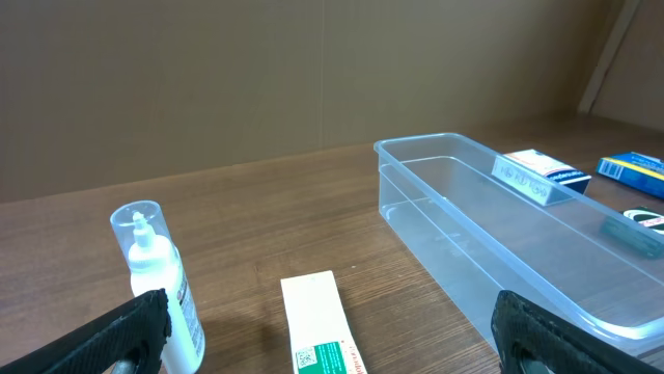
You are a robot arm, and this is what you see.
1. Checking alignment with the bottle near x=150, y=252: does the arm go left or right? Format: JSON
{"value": "left"}
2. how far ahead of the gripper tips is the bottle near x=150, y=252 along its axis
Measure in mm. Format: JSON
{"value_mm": 103}
